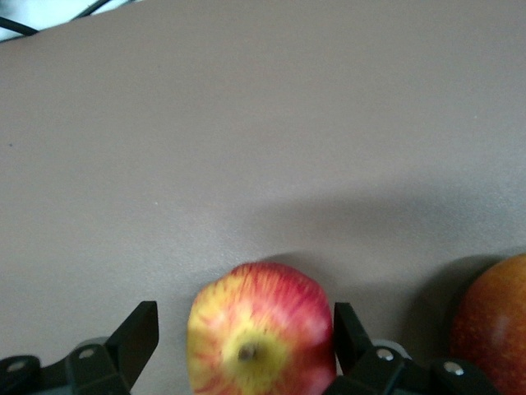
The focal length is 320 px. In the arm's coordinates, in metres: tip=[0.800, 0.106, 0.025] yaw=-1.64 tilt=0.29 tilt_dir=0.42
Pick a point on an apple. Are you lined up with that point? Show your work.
Apple: pixel (260, 332)
Spot straight below the gripper: (245, 321)
Error right in the image ≈ 0.015 m
Error up in the image ≈ 0.004 m
Image right, in the arm's axes = (cos(yaw), sin(yaw)) = (cos(-1.64), sin(-1.64)) = (-0.069, -0.998)
Image up, in the arm's axes = (-sin(yaw), cos(yaw)) = (0.998, -0.069)
Move = error right · image right + error up · image up = 0.015 · (-0.069, -0.998) + 0.004 · (0.998, -0.069) = (0.003, -0.015) m
New position = tip + move = (0.800, 0.106) + (0.003, -0.015) = (0.803, 0.091) m
Length of the move = √(0.003² + (-0.015)²) = 0.015 m
Lined up (within 0.02 m)? 0.015 < 0.02, so yes
